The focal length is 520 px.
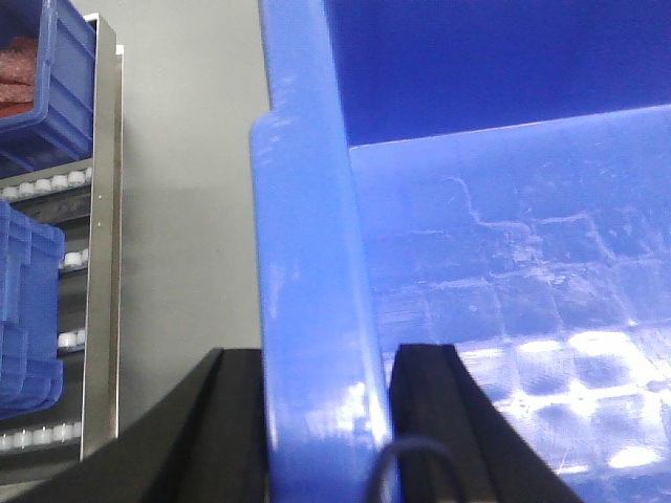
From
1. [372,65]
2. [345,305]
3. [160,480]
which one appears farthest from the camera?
[372,65]

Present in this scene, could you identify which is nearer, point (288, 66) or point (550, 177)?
point (288, 66)

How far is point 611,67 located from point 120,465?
287 mm

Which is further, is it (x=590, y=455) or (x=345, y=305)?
(x=590, y=455)

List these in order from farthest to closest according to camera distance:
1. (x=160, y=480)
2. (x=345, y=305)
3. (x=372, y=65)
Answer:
(x=372, y=65), (x=345, y=305), (x=160, y=480)

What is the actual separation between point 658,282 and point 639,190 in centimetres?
5.2

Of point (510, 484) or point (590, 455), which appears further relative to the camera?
point (590, 455)

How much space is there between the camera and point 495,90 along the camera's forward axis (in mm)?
275

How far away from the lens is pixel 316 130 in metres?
0.091

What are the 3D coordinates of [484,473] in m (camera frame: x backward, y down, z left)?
(-0.073, 0.035, -0.023)

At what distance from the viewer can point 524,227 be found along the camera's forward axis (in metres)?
0.287

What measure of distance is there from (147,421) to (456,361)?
0.183 ft

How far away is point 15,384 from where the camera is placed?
854mm

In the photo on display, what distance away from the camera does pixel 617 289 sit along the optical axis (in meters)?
0.272

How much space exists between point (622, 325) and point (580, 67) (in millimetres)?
135

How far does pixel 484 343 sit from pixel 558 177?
10.5 cm

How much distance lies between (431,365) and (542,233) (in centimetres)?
21.4

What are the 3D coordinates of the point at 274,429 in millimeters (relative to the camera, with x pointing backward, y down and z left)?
(-89, 35, 8)

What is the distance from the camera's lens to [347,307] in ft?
0.333

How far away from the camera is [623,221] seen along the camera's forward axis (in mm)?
284

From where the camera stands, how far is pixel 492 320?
0.271 metres

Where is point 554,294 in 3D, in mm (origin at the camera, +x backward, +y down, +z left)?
(-271, 36, -122)

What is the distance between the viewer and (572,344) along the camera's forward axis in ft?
0.874
